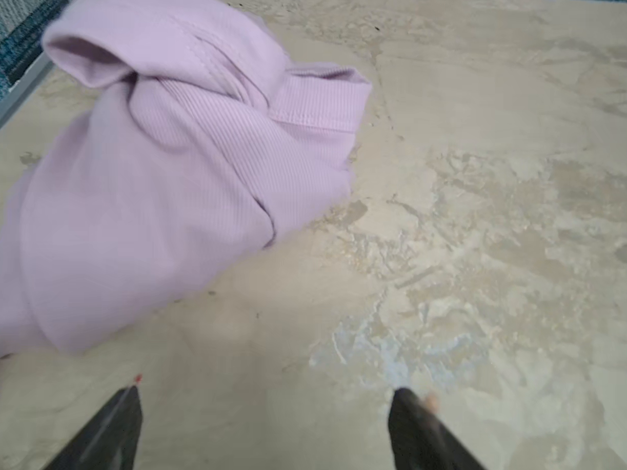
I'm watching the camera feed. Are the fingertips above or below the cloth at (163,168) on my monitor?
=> Below.
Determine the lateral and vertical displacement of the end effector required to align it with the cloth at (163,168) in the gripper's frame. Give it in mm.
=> 37 millimeters to the left, then 42 millimeters up.
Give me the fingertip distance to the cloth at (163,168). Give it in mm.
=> ~85 millimeters.
